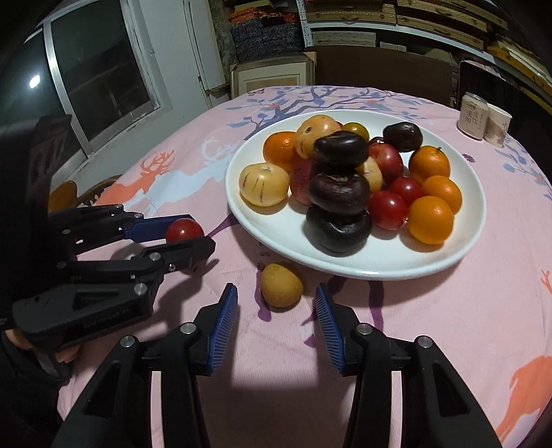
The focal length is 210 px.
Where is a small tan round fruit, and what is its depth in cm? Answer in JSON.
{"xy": [280, 282], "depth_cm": 12.4}
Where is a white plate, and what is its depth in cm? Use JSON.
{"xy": [388, 255], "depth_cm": 13.6}
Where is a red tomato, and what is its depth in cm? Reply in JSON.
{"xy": [183, 229], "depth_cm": 14.1}
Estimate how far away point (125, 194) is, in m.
0.268
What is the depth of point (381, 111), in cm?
33.5
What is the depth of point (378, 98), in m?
0.387
